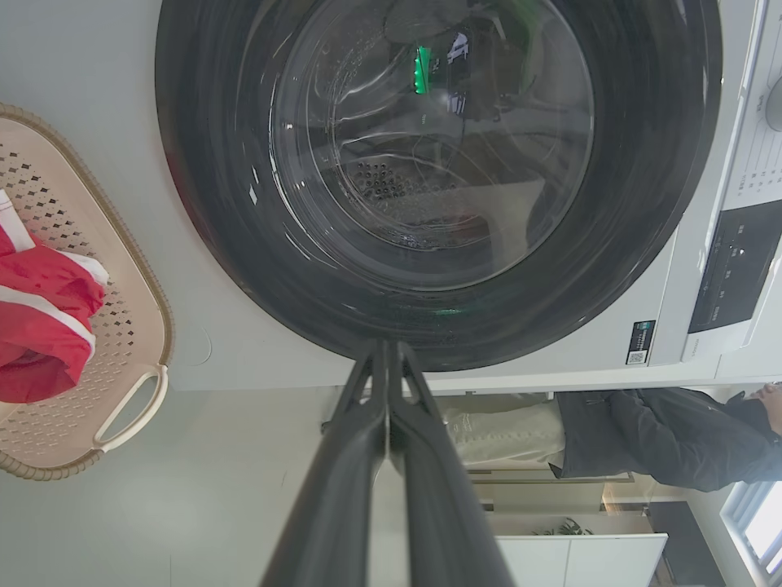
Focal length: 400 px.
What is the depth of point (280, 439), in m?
0.99
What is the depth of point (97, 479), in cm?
48.1
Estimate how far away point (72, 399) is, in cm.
37.9
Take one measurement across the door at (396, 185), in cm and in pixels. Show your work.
Real size ≈ 44.3 cm
Edges: (177, 185), (687, 185)
Size in pixels = 687 − 177 = 510 px
